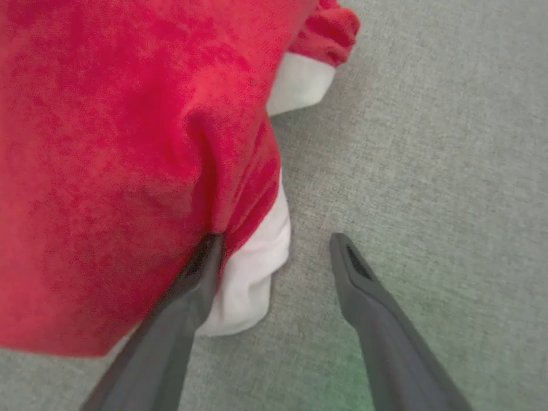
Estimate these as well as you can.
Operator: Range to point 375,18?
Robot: around 141 mm
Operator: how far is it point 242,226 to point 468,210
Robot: around 89 mm
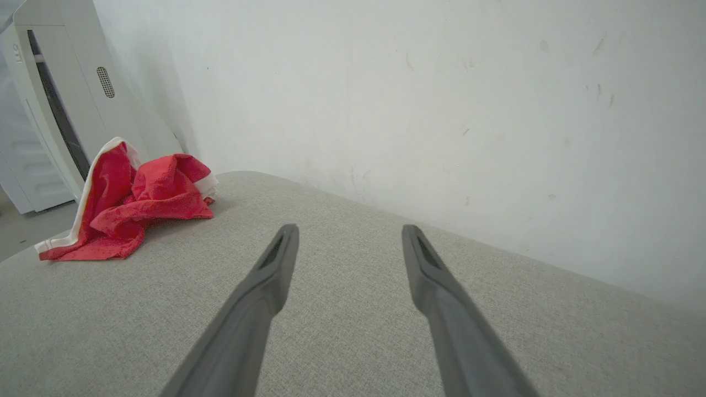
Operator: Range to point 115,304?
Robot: around 269 mm
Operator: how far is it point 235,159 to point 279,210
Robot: around 585 mm
